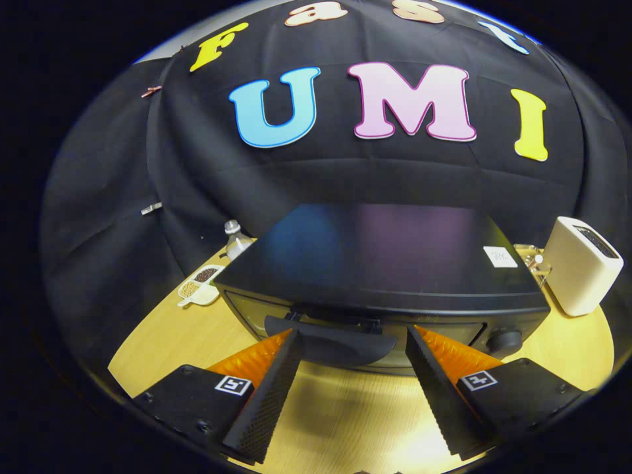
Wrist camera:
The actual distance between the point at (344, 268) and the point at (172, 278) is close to 104 cm.
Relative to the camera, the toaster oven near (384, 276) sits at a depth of 17 cm.
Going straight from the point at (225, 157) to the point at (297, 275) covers 69 cm.
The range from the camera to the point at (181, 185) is 76 cm.
